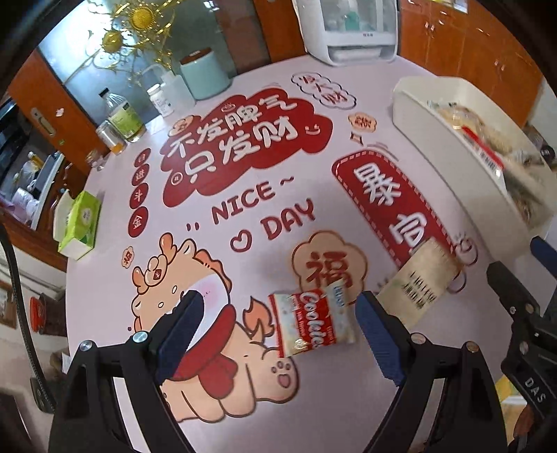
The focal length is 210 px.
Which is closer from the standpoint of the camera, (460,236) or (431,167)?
(460,236)

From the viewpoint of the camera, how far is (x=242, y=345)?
212 millimetres

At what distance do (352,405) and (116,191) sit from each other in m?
0.579

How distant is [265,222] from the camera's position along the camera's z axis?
0.269 metres

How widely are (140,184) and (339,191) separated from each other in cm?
38.3

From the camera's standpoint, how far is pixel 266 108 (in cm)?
38.1

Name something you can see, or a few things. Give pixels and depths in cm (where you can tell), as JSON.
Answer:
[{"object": "red-and-white cookie packet", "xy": [313, 322], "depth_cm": 19.5}, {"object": "beige snack packet", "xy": [420, 278], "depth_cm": 18.6}, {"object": "white cabinet-like box", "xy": [348, 27]}, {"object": "green tissue box", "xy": [78, 223]}, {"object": "mint canister", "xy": [204, 75], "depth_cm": 39.9}, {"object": "white bin", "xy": [428, 139], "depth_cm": 22.9}]

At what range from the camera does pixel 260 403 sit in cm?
17.9

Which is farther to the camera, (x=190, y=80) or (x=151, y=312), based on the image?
(x=190, y=80)

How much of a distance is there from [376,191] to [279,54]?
0.580m

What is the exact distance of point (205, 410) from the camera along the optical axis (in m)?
0.182

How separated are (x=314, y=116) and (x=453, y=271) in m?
0.331

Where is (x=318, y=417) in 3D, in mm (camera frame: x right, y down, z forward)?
(44, 190, 161)

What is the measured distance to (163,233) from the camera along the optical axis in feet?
0.981

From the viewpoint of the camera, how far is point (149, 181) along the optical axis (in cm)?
36.7

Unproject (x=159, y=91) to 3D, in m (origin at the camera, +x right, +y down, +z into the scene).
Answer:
(-0.310, -0.382, 0.408)

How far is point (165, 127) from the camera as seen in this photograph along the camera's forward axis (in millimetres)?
453

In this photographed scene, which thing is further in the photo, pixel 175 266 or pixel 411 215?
pixel 175 266
